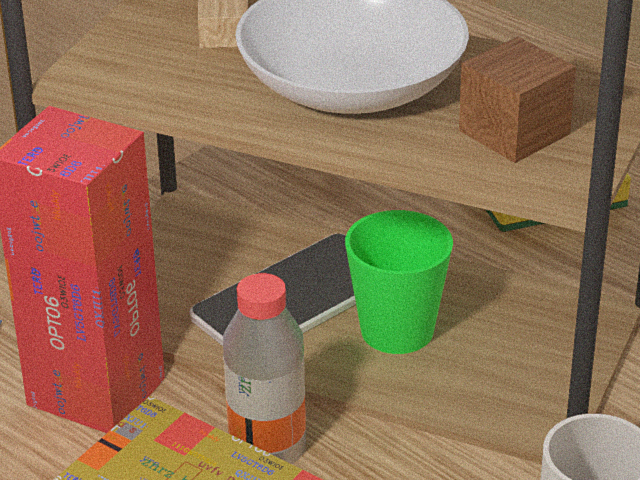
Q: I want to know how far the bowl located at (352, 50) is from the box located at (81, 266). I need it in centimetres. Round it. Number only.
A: 24
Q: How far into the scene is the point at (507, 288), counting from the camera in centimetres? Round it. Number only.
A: 128
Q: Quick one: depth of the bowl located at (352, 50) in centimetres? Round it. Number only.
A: 117
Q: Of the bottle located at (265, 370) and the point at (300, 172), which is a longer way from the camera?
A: point at (300, 172)
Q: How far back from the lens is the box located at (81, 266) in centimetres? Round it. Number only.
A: 108
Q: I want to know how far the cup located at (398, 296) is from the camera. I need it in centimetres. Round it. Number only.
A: 118
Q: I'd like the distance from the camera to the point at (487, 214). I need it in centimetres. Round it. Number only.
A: 137
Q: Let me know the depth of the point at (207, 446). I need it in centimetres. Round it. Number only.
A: 111
